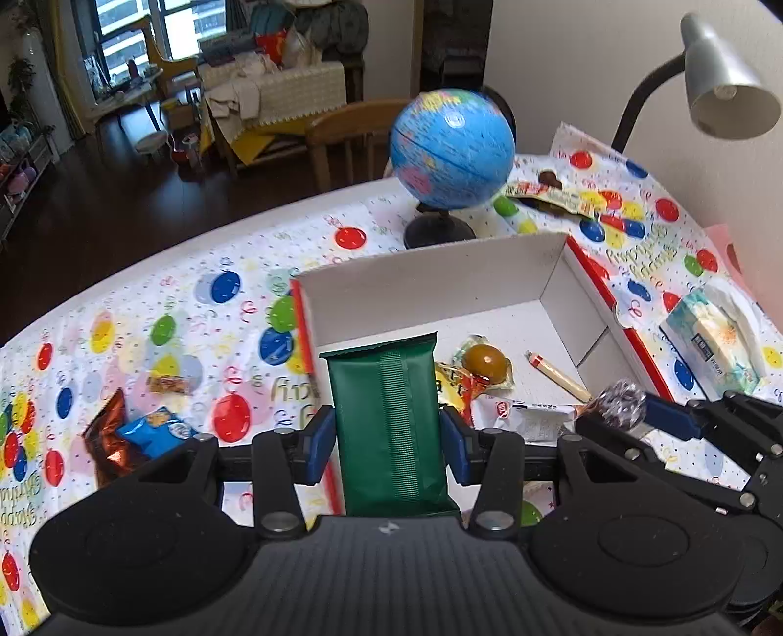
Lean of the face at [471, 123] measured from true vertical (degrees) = 51
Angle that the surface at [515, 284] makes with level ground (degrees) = 87
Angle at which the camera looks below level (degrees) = 54
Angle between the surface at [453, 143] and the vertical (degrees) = 35
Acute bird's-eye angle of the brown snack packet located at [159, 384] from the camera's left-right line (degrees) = 5
